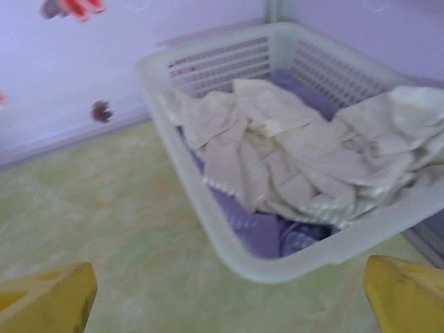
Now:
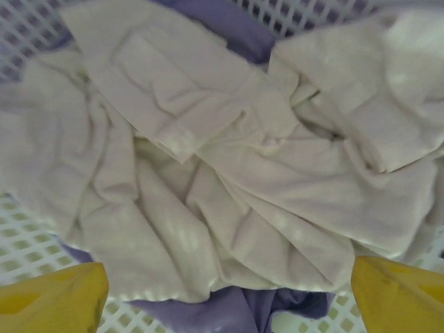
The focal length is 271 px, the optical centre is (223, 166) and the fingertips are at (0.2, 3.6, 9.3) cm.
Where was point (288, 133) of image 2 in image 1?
[333, 147]
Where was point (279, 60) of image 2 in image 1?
[338, 118]
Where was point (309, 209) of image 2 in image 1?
[333, 170]
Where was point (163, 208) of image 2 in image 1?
[249, 156]
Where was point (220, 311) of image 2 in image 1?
[259, 218]
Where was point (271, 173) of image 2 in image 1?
[317, 156]
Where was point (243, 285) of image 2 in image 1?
[279, 212]
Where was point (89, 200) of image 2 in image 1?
[214, 140]
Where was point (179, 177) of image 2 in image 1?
[262, 152]
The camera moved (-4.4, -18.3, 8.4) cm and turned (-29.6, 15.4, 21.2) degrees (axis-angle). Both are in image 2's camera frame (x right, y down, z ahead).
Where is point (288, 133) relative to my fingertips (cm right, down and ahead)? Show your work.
Match in image 1: (333, 147)
Lens distortion: small
With the camera's turn undone = (333, 147) rotated by (29.6, -15.4, -21.2) degrees = (225, -38)
Shift in y = -38 − 133 = -171 px
Pixels from centre = -38 − 166 = -204 px
Depth = (focal length × move down − pixels from centre × move ahead) ÷ shift = (271 × (-18.3) − (-204) × 8.4) ÷ (-171) = (-4959.3 − (-1713.6)) ÷ (-171) = -3245.7 ÷ (-171) = 19.0 cm
Right of the camera = (x − centre x) × depth ÷ focal length = (288 − 223) × 19.0 ÷ 271 = 4.6 cm
Down from the camera = (y − centre y) × depth ÷ focal length = (133 − 166) × 19.0 ÷ 271 = -2.3 cm
From the fingertips = (right, down, depth) − fingertips = (4.6, -2.3, 19.0) − (0.2, 3.6, 9.3) = (4.4, -5.9, 9.7) cm
Between the fingers? no
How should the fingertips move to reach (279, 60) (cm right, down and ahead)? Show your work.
Match in image 1: (338, 118)
Lens distortion: small
With the camera's turn undone = (338, 118) rotated by (29.6, -15.4, -21.2) degrees = (221, -83)
Shift in y = -83 − 60 = -143 px
Pixels from centre = -83 − 166 = -249 px
Depth = (focal length × move down − pixels from centre × move ahead) ÷ shift = (271 × (-18.3) − (-249) × 8.4) ÷ (-143) = (-4959.3 − (-2091.6)) ÷ (-143) = -2867.7 ÷ (-143) = 20.1 cm
Right of the camera = (x − centre x) × depth ÷ focal length = (279 − 223) × 20.1 ÷ 271 = 4.2 cm
Down from the camera = (y − centre y) × depth ÷ focal length = (60 − 166) × 20.1 ÷ 271 = -7.9 cm
From the fingertips = (right, down, depth) − fingertips = (4.2, -7.9, 20.1) − (0.2, 3.6, 9.3) = (4.0, -11.5, 10.8) cm
Between the fingers? no
